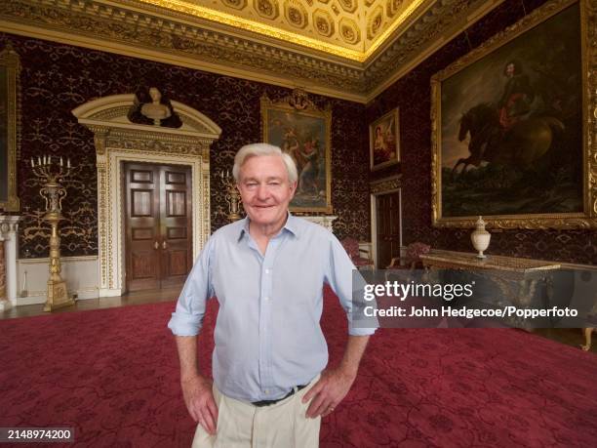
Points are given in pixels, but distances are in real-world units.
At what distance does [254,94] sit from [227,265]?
275 inches

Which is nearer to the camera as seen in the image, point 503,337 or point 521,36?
point 503,337

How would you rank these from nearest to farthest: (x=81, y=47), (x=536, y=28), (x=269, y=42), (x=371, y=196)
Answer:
(x=536, y=28), (x=81, y=47), (x=269, y=42), (x=371, y=196)

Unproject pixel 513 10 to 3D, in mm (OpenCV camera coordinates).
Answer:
(3523, -3499, 4383)

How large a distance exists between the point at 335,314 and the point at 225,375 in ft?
11.1

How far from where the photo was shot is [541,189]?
4.00 m

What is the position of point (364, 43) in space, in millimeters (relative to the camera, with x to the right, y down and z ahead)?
(1908, -5229, 7754)

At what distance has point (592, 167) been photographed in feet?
11.4

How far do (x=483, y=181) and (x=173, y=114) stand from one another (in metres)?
6.60

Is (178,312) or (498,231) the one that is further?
(498,231)

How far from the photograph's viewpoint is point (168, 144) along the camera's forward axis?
20.1ft

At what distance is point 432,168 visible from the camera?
5.83m

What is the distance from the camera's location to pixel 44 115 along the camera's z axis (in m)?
5.26

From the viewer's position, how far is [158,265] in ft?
20.2

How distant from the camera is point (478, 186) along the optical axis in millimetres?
4910

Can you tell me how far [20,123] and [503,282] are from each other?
8.72 metres

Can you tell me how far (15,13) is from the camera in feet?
16.6

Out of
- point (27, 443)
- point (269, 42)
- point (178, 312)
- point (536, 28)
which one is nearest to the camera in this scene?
point (178, 312)

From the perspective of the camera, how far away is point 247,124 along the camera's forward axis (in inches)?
274

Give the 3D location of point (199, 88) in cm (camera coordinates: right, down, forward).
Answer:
(-239, -328, 647)

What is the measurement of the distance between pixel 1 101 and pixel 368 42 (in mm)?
8497

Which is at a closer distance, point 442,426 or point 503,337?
point 442,426

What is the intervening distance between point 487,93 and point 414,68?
2277 millimetres
